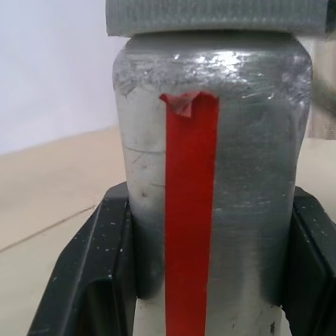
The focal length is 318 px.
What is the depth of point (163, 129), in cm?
6.1
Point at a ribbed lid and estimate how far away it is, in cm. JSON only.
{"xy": [217, 4], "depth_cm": 5.5}
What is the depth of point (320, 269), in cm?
6.0
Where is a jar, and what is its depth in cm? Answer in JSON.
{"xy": [211, 201], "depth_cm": 6.2}
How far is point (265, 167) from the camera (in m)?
0.06
